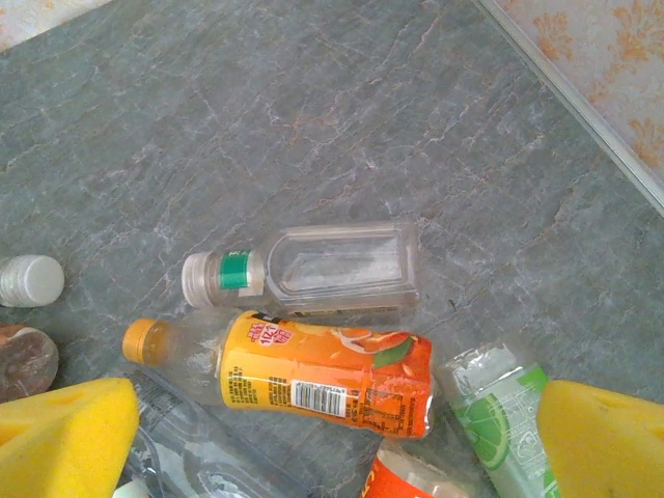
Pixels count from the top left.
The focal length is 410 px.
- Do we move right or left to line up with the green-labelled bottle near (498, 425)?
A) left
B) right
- B
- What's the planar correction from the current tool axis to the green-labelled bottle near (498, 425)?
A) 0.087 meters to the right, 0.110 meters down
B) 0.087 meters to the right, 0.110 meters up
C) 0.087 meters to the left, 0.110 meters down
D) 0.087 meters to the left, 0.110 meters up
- A
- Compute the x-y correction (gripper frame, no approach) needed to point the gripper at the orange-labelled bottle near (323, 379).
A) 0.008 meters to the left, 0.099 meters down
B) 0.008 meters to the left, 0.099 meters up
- A
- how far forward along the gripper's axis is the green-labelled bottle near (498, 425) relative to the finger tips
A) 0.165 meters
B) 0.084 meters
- B
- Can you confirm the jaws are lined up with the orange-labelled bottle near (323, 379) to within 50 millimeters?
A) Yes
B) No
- B
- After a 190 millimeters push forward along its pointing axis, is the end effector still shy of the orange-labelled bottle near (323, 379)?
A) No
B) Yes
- A
